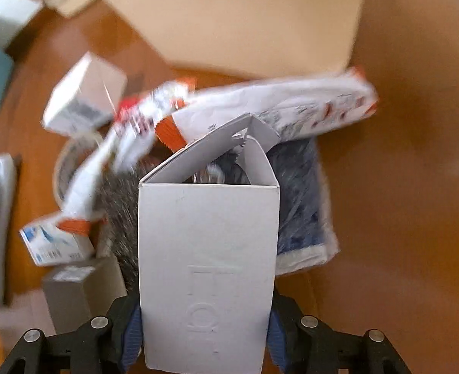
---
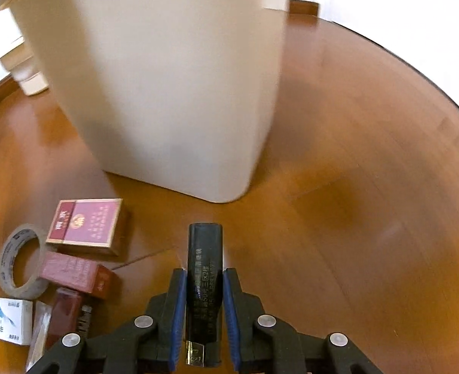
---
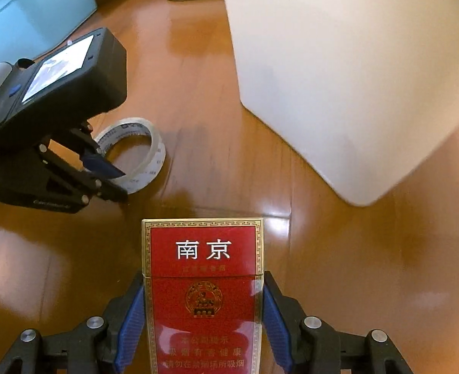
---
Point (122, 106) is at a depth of 30 cm.
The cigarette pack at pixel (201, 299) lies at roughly 10 cm from the camera.
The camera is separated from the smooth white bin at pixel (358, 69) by 10 cm.
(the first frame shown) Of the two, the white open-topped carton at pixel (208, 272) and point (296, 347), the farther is the white open-topped carton at pixel (208, 272).
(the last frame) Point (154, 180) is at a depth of 24 cm.
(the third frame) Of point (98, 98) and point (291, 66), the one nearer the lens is point (98, 98).
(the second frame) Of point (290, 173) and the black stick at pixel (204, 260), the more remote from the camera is point (290, 173).
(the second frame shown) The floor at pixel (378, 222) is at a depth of 26 cm.
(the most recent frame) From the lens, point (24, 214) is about 23 cm away.
